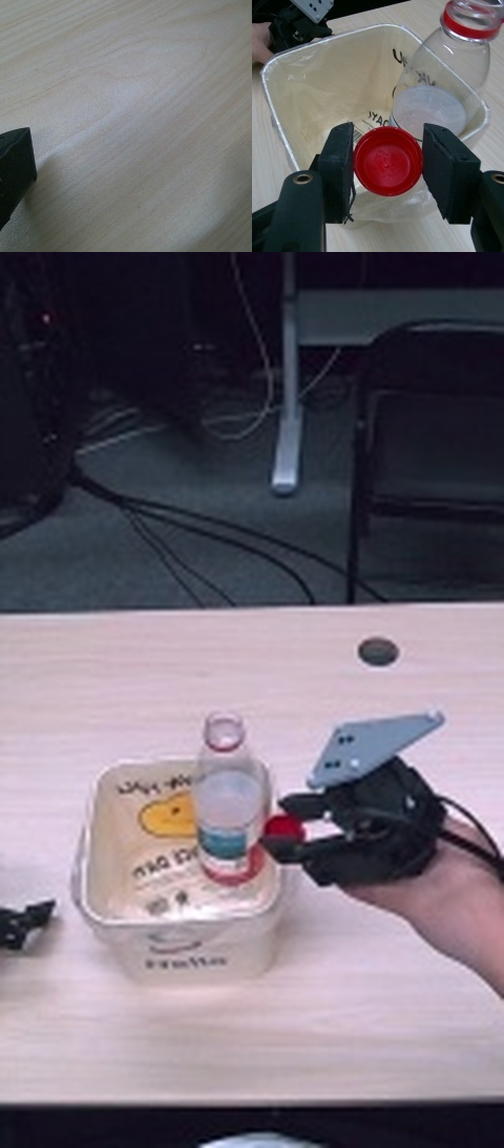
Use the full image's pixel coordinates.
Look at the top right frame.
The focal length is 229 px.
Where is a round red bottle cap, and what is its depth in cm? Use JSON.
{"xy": [388, 161], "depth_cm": 10.1}
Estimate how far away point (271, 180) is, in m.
0.296
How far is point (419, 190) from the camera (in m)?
0.198
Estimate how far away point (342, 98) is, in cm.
30.0
